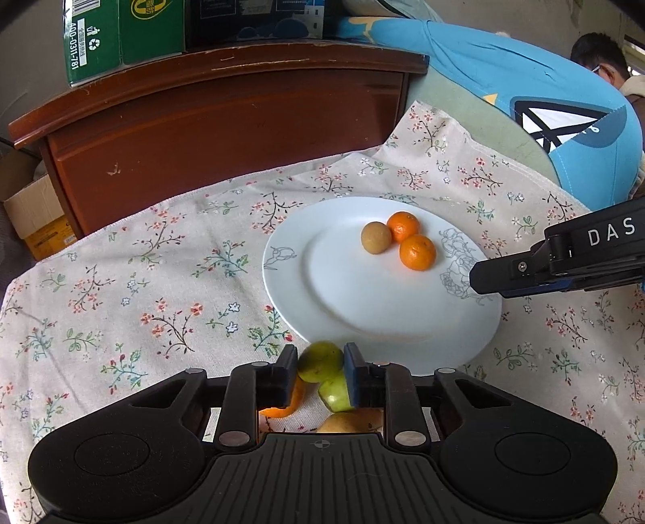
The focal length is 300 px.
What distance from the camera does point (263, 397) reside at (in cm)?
10.2

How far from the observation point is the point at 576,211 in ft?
0.738

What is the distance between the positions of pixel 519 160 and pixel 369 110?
202mm

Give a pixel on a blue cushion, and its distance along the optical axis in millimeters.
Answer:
[524, 100], 231 millimeters

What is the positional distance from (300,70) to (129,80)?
6.93 inches

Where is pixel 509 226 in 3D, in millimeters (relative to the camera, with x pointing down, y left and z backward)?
(-64, -228, -315)

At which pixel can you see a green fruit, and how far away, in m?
(318,359), 0.148 m

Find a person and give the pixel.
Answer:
[600,56]

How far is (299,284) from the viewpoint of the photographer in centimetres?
22.7

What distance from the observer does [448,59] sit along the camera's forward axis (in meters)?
0.286

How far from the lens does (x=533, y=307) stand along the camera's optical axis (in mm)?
235

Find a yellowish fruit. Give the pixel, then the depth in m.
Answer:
(350, 423), 0.152 m

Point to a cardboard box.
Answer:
(32, 217)

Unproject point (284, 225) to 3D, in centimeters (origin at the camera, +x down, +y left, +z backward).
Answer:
(-4.8, 3.6, -26.9)

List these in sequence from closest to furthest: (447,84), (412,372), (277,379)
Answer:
(277,379)
(412,372)
(447,84)

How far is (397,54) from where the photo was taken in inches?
11.36

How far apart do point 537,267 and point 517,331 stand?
0.139m

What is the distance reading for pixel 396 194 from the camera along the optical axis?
1.147 ft

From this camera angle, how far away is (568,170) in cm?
21.9

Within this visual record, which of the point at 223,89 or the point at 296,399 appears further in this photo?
the point at 223,89

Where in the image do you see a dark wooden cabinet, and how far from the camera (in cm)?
(226,120), 27.0 cm

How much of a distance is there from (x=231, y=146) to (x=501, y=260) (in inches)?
11.18
